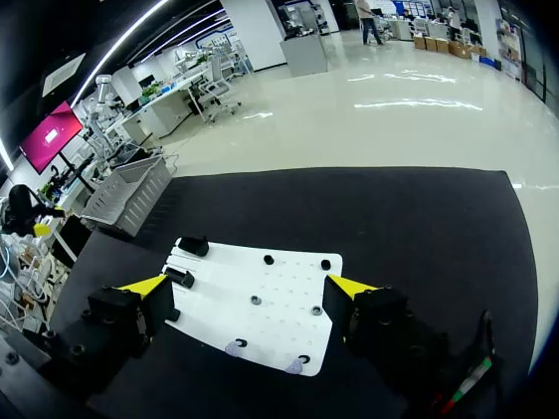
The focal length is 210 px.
Input: Camera distance of point (180,172)?
Output: 7.1 feet
Input: Please report the distance between the lens and point (339,205).
Output: 1.1 feet
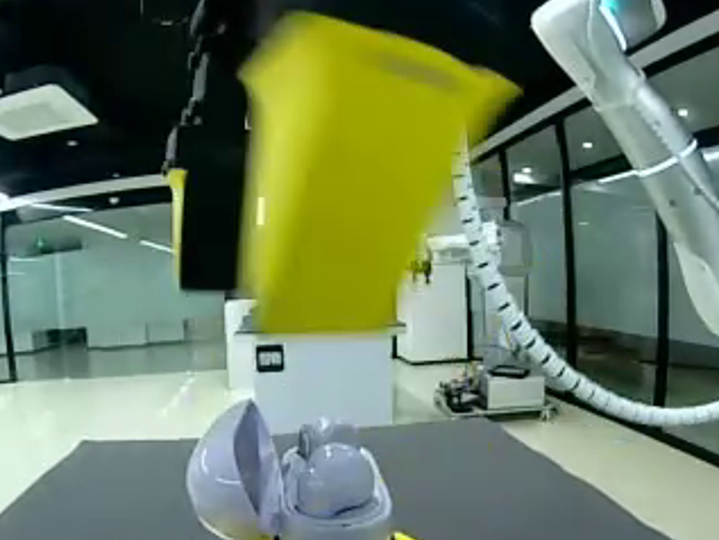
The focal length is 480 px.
Input: Camera distance of point (1,282)?
Output: 15.0 feet
Input: Please report the distance between the lens and point (96,157).
Output: 14.6 feet
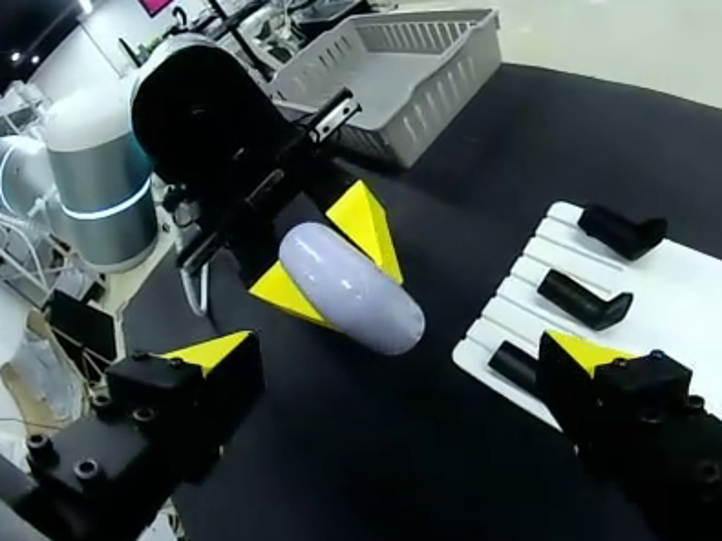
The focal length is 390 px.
Input: Camera distance of point (375,476)?
Output: 0.9 feet
Input: Please report the distance between the lens and point (609,94).
Output: 1.0 feet
